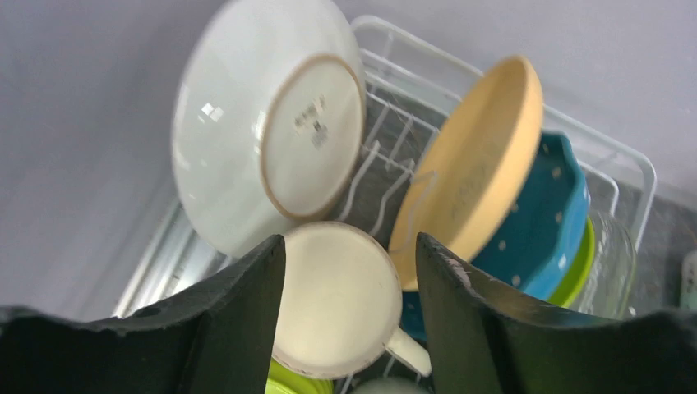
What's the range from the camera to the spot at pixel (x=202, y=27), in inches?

13.8 inches

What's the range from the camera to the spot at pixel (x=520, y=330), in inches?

2.3 inches

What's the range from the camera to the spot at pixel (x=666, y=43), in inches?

11.8 inches

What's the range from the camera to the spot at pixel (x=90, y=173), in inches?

10.8 inches

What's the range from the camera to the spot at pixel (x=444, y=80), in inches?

16.8 inches

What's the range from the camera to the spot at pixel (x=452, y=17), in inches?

13.8 inches

